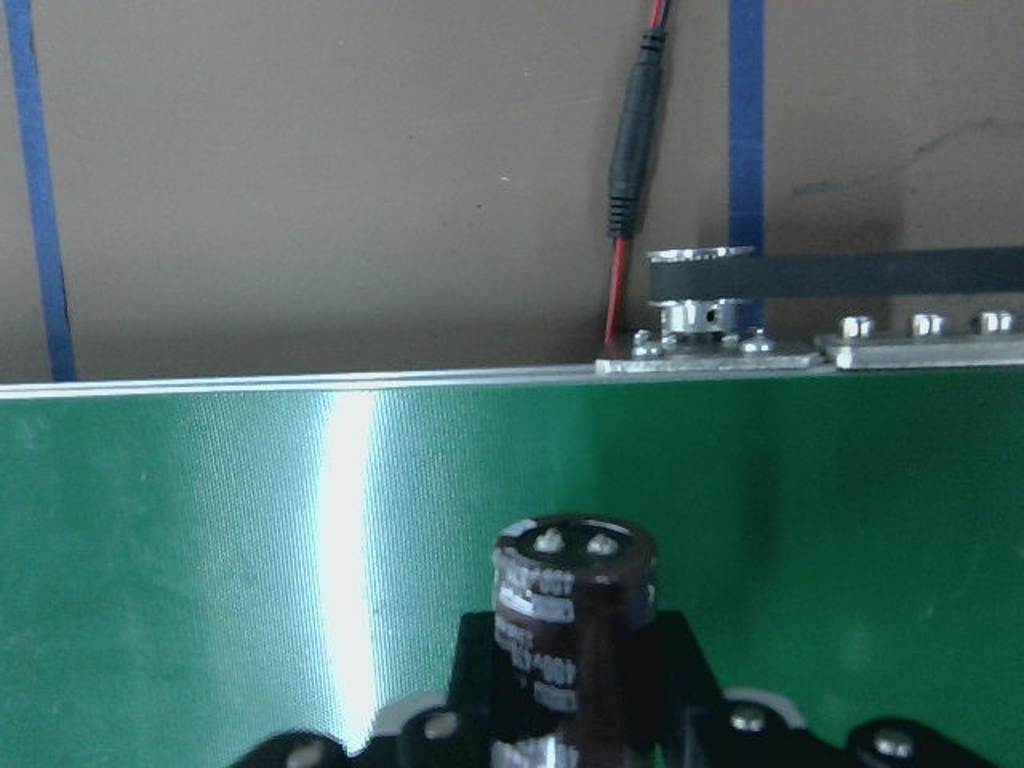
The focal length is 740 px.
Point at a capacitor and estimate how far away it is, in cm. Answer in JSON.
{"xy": [573, 576], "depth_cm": 12.7}
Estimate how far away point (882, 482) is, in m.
0.165
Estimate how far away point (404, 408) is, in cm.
18.2
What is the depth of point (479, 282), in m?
0.242
